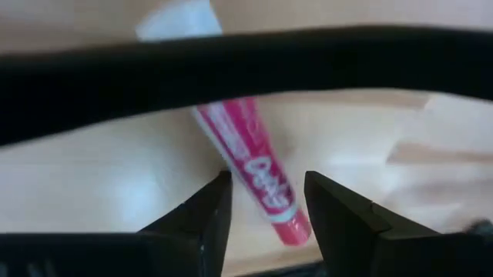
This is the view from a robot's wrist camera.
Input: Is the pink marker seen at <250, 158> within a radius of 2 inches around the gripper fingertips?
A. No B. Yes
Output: B
